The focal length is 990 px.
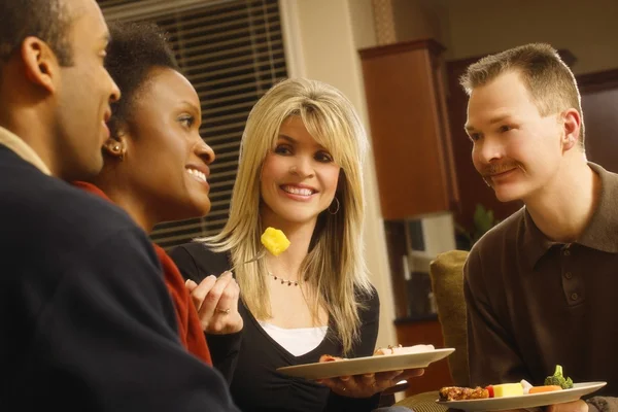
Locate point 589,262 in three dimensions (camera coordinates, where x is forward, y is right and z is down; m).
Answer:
(2.50, 0.71, 0.14)

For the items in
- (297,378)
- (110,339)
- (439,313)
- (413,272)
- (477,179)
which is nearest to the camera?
(110,339)

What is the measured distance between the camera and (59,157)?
1176 millimetres

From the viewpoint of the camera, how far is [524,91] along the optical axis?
101 inches

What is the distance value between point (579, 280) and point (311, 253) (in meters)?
0.79

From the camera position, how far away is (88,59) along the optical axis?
122 cm

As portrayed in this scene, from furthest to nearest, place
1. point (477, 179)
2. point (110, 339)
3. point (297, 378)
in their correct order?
point (477, 179) > point (297, 378) > point (110, 339)

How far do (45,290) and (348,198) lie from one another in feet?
6.45

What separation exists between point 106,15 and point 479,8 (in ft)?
12.9

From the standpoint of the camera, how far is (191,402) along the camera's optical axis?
3.38 feet

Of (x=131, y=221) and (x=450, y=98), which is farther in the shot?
(x=450, y=98)

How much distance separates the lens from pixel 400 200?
6590 millimetres

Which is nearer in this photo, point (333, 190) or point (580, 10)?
point (333, 190)

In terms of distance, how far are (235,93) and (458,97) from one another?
2672 mm

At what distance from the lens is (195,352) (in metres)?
1.67

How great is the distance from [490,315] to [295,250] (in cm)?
59

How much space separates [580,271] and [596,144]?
6551 mm

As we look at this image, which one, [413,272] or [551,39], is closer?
[413,272]

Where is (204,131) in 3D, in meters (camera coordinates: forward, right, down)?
(7.01, -0.74, -0.53)

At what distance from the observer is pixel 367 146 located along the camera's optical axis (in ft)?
9.85

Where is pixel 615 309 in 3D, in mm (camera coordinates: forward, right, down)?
(2457, 764, 258)

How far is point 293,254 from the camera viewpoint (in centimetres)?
286

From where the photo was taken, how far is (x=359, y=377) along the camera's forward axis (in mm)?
2467
